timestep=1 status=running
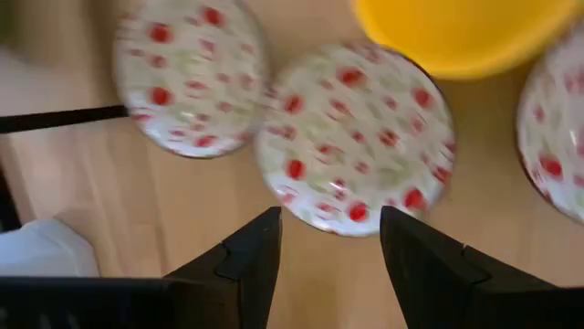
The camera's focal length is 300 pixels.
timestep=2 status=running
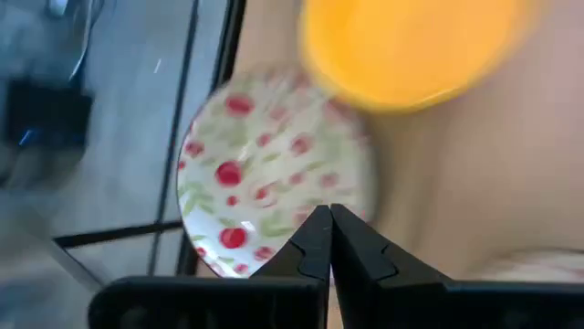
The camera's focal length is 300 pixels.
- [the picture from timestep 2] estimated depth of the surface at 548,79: 198 mm
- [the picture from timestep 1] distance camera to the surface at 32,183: 350 mm
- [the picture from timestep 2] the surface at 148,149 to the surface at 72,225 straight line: 1019 mm
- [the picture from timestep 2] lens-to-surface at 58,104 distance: 2044 mm
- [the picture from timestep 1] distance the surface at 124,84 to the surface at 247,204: 141 mm
